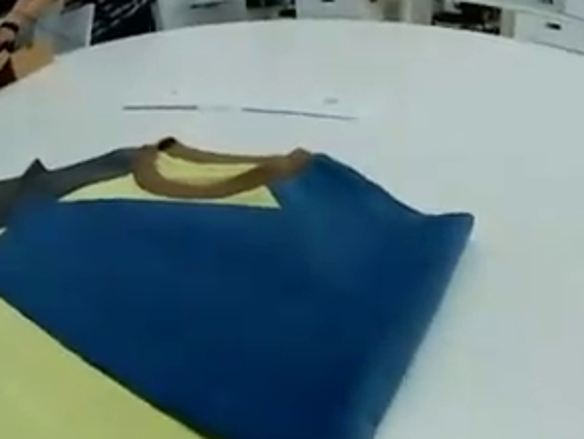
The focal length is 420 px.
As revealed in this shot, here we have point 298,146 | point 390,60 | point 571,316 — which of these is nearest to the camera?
point 571,316

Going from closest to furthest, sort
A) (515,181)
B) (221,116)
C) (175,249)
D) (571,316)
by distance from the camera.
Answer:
(571,316) → (175,249) → (515,181) → (221,116)

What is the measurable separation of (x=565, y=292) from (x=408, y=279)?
0.08 meters

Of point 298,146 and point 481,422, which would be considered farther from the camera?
point 298,146

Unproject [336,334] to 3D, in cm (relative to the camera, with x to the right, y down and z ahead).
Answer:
(1.7, 4.3, 15.2)

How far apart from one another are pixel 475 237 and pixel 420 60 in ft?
1.32

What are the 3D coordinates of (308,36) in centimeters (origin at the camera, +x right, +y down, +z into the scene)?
(2.5, -33.3, 71.1)

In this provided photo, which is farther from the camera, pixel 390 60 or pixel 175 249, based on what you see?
pixel 390 60

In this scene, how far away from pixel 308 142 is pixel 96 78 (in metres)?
0.56

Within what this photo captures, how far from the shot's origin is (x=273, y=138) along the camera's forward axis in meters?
0.33

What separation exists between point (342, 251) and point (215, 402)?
9.3cm

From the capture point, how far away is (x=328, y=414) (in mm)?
124

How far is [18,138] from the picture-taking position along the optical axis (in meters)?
0.48

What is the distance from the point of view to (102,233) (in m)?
0.23

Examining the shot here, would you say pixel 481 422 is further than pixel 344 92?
No

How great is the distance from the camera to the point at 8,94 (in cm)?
84.6

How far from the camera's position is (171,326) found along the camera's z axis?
164mm

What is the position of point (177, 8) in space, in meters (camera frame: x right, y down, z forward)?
(-0.787, -1.457, 2.549)

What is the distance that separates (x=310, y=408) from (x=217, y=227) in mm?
117

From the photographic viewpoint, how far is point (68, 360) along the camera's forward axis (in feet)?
0.50

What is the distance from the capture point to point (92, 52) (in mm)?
1062

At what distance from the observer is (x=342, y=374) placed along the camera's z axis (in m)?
0.14

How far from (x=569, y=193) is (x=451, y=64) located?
336 millimetres
